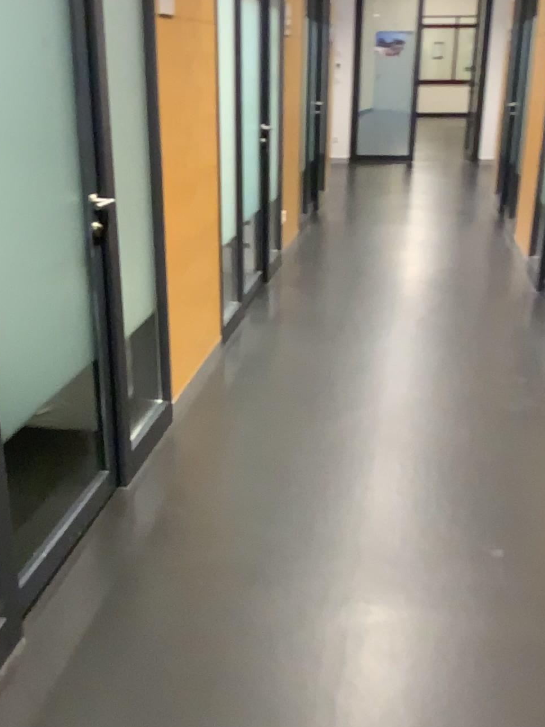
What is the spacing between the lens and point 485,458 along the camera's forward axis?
11.1 ft

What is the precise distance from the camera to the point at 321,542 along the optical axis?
2801mm

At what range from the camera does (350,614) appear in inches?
96.0

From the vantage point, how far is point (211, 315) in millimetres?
4135

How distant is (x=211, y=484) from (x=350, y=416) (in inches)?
34.0

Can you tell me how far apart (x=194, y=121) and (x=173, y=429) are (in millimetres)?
1243

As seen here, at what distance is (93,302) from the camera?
9.43ft

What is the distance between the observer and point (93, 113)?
8.83ft

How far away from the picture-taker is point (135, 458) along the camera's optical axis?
337 centimetres

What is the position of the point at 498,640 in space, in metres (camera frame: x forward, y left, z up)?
(2.33, -0.60, -0.73)

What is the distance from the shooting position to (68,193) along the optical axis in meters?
2.65

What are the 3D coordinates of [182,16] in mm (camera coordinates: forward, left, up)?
(3399, 339, 1293)

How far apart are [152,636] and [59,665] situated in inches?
10.0

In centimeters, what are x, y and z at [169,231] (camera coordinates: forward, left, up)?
(355, 41, 52)

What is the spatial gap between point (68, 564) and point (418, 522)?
3.74 ft

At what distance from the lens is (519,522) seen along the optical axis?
292cm
